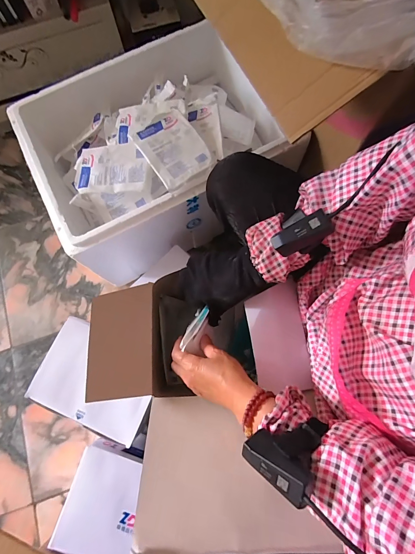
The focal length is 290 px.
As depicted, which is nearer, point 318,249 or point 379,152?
point 379,152

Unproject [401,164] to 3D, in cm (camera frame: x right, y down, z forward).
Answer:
(18.1, -10.6, 27.0)

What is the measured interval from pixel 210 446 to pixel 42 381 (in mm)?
428

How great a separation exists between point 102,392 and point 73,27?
3.041 ft

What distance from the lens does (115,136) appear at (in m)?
0.663

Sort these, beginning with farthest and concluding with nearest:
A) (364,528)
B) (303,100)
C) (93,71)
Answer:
(93,71), (303,100), (364,528)

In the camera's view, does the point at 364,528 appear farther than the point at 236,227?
No

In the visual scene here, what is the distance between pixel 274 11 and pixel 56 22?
2.154ft

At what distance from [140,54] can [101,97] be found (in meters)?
0.143

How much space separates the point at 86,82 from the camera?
0.699m

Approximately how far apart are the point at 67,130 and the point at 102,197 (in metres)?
0.279

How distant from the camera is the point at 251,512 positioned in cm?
31.6

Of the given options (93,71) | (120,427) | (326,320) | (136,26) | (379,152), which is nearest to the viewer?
(379,152)

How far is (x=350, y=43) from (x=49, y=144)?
0.714m

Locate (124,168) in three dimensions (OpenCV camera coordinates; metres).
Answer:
(-0.178, -0.232, 0.614)

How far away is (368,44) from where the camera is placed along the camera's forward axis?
1.217 feet

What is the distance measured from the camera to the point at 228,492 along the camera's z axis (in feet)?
1.087

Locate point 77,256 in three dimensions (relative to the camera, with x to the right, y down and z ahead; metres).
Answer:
(-0.268, -0.042, 0.593)

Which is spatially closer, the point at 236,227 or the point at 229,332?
the point at 236,227

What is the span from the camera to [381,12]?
355mm

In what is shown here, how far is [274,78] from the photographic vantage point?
1.507 feet

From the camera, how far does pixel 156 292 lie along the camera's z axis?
50.4cm

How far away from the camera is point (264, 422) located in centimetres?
31.9
